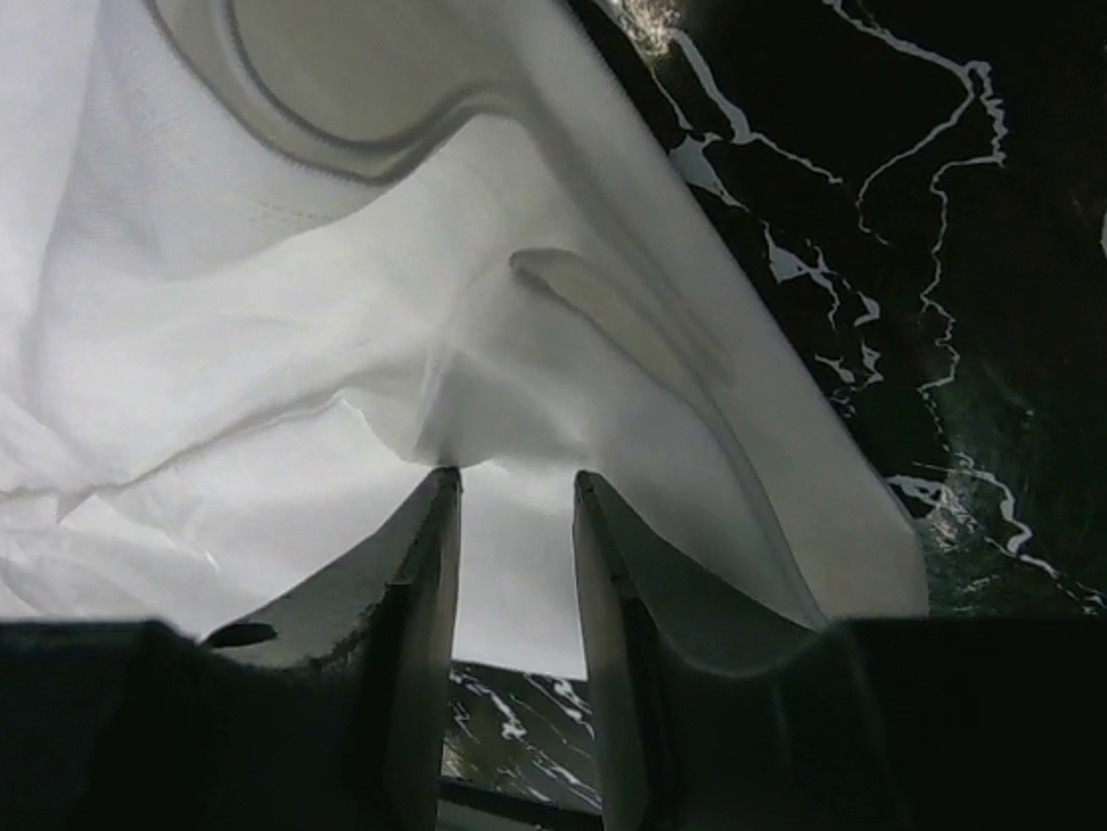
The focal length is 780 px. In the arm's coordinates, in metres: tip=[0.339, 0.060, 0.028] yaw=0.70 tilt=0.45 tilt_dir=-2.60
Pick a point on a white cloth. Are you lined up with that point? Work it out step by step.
White cloth: pixel (181, 352)
Spot straight below the gripper: (534, 451)
Error right in the image ~ -0.097 m
Error up in the image ~ -0.013 m, after correcting for the viewing angle (in raw pixels, the point is above the landing spot)
Image right, in the arm's axes = (cos(yaw), sin(yaw)) = (cos(0.70), sin(0.70)) = (0.765, 0.644)
Image up, in the arm's axes = (-sin(yaw), cos(yaw)) = (-0.644, 0.765)
Move = error right * image right + error up * image up = -0.097 * (0.765, 0.644) + (-0.013) * (-0.644, 0.765) = (-0.066, -0.072) m
Target = tip + move = (0.339, 0.060) + (-0.066, -0.072) = (0.273, -0.012) m
Distance to move = sqrt((-0.066)**2 + (-0.072)**2) = 0.098 m
Lined up (within 0.02 m)? 0.098 >= 0.02, so no
